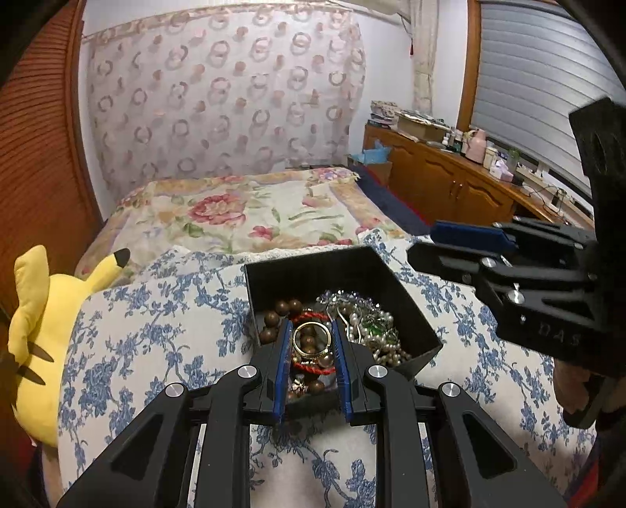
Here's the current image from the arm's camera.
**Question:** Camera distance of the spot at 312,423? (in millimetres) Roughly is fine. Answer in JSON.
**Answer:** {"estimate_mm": 159}

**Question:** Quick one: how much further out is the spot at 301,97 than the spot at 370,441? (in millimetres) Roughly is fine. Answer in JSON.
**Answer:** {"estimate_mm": 1460}

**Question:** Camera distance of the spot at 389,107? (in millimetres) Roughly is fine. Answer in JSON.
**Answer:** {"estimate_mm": 1704}

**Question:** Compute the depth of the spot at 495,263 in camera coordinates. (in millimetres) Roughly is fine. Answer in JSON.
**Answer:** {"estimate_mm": 87}

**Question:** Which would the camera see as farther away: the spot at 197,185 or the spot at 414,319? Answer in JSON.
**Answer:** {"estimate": "spot at 197,185"}

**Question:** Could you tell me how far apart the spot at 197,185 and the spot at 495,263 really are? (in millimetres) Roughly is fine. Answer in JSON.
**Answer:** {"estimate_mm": 1326}

